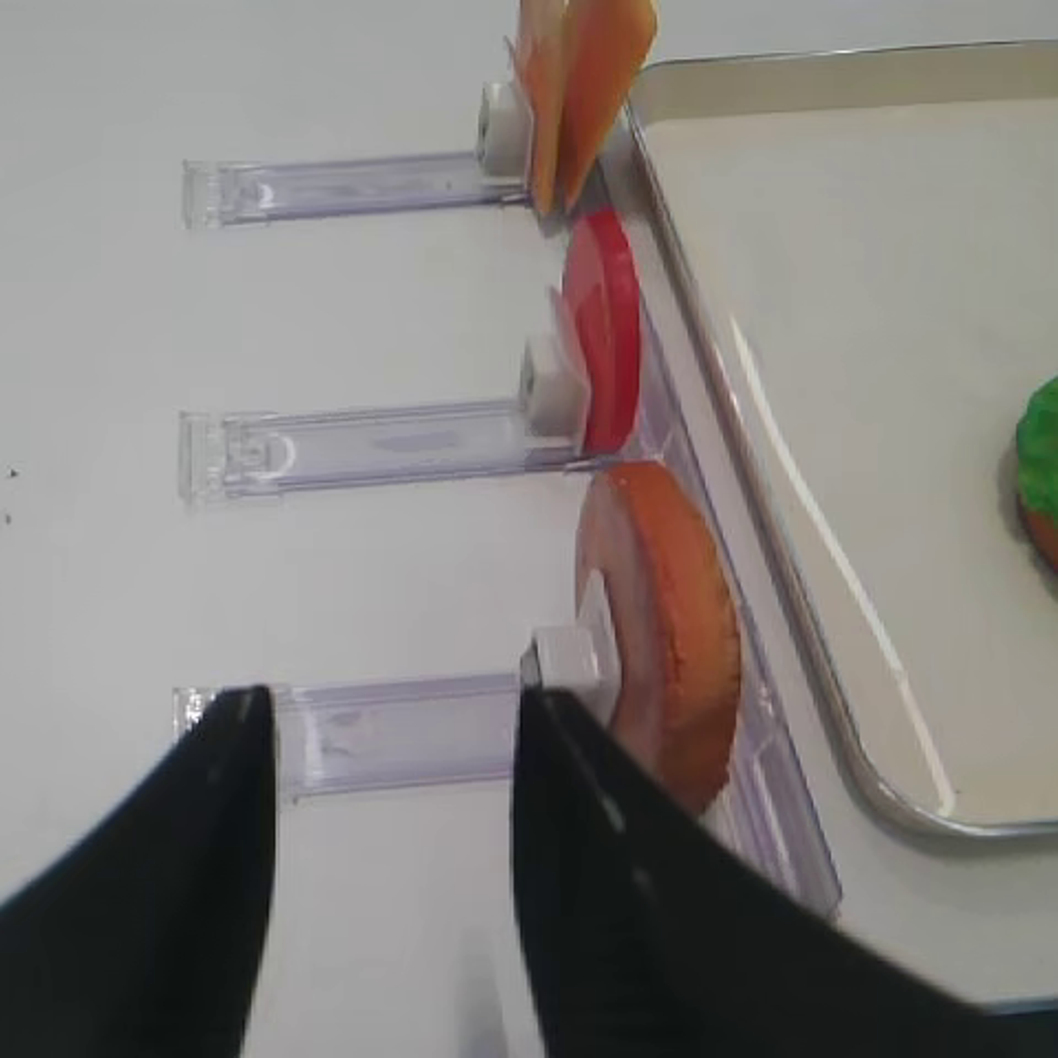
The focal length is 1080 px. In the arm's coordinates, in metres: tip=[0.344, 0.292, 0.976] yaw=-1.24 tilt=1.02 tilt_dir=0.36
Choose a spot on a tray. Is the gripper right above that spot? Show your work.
Tray: pixel (871, 210)
Where the gripper would land: (426, 1055)
Offset right in the image ~ 0.202 m
Offset up in the image ~ 0.323 m
Image right, in the arm's axes = (cos(yaw), sin(yaw)) = (cos(-1.24), sin(-1.24)) = (0.325, -0.946)
Image up, in the arm's axes = (-sin(yaw), cos(yaw)) = (0.946, 0.325)
Move = offset right * image right + offset up * image up = 0.202 * (0.325, -0.946) + 0.323 * (0.946, 0.325) = (0.371, -0.086) m
Target = tip + move = (0.344, 0.292) + (0.371, -0.086) = (0.715, 0.206) m
Length of the move = sqrt(0.371**2 + (-0.086)**2) = 0.381 m
Lined up (within 0.02 m)? 0.381 >= 0.02, so no
